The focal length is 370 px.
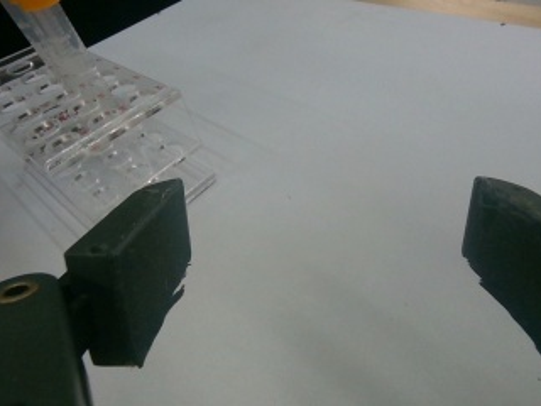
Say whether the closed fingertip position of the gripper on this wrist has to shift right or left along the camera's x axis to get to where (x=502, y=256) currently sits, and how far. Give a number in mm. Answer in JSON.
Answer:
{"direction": "right", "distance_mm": 35}

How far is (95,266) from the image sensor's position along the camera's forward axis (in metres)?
0.068

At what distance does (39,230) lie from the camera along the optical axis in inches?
10.13

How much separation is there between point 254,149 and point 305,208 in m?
0.072

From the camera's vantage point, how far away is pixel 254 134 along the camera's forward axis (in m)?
0.287

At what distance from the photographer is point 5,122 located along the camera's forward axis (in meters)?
0.228

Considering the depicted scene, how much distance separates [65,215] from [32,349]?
0.234 metres

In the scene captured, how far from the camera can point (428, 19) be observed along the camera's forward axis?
366 mm

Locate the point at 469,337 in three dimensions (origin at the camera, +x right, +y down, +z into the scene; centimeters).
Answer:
(9.0, 6.1, 15.8)

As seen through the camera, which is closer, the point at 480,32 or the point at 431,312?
the point at 431,312

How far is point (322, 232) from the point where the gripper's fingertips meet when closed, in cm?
10.3

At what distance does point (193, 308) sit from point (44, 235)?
0.126 metres

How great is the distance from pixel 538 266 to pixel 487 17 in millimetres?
421

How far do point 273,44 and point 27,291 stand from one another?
1.205ft

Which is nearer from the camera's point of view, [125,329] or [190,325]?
[125,329]

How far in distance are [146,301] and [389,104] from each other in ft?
0.843

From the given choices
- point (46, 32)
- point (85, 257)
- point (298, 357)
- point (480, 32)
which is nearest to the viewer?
point (85, 257)

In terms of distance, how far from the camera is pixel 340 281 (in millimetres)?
190

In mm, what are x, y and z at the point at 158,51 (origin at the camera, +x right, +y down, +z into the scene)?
(-124, -169, 420)

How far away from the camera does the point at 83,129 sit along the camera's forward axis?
0.201m

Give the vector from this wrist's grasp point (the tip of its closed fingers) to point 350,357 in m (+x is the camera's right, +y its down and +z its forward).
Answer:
(0.018, 0.064, 0.053)

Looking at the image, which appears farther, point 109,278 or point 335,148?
point 335,148

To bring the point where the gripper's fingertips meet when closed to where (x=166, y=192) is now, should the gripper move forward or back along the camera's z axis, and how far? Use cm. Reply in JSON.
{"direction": "back", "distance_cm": 2.0}

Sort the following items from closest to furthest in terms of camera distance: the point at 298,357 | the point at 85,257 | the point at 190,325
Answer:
the point at 85,257, the point at 298,357, the point at 190,325

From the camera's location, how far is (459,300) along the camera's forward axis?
170mm

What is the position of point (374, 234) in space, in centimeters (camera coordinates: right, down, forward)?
(5.9, 1.8, 20.5)

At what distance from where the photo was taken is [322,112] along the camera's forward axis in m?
0.292
